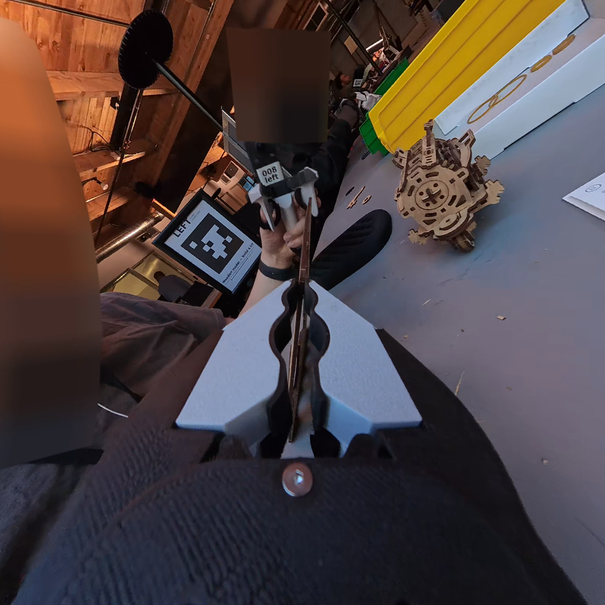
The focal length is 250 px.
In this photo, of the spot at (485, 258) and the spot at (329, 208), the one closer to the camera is the spot at (485, 258).
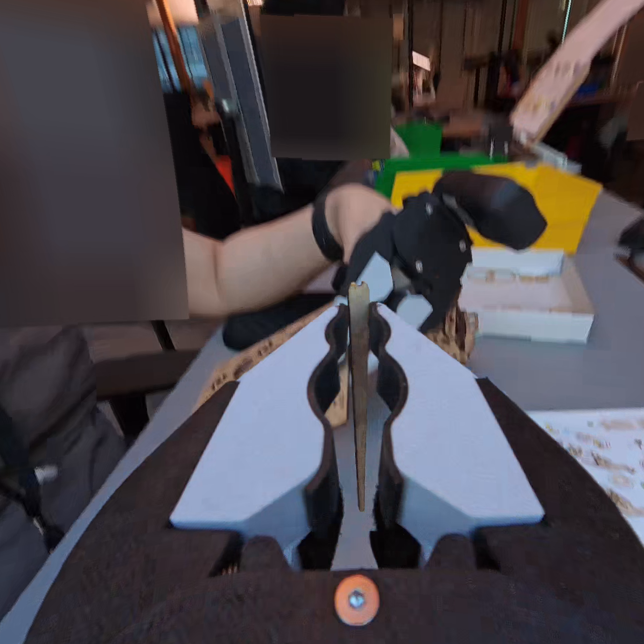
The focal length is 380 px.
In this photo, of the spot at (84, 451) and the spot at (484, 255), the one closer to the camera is the spot at (84, 451).
